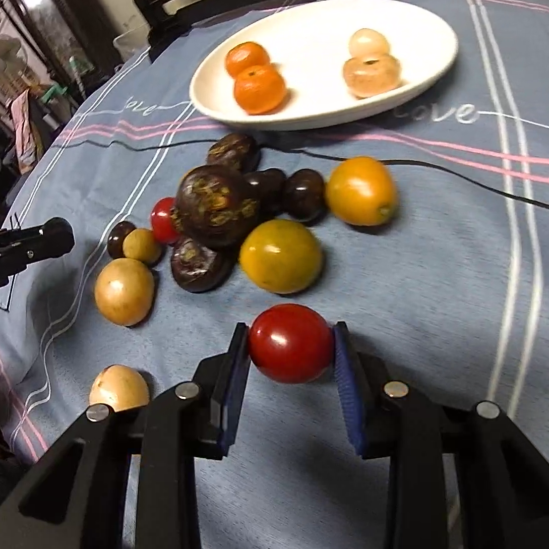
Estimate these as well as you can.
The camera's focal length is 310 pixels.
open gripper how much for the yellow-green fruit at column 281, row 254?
4.0 centimeters.
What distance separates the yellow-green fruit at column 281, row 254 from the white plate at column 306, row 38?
29.3 centimeters.
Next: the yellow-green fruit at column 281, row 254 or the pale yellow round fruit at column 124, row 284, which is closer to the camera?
The yellow-green fruit.
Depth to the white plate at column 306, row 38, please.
29.8 centimeters.
